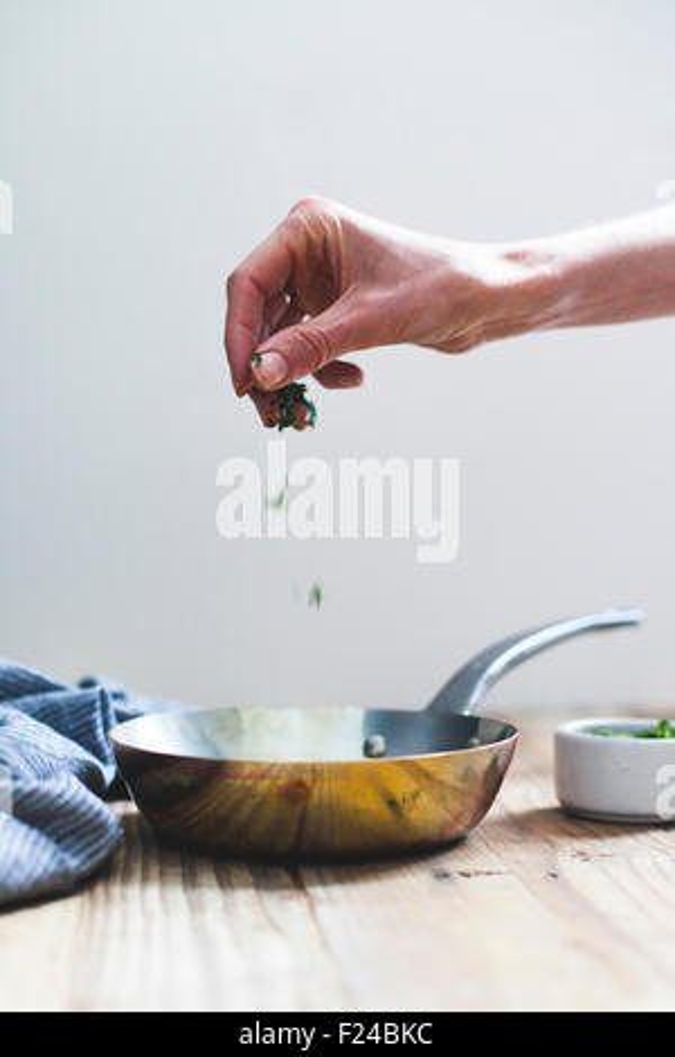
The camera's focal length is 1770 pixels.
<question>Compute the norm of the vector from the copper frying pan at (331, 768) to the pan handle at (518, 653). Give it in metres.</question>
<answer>0.226 m</answer>
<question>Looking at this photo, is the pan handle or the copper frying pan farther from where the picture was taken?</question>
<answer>The pan handle</answer>
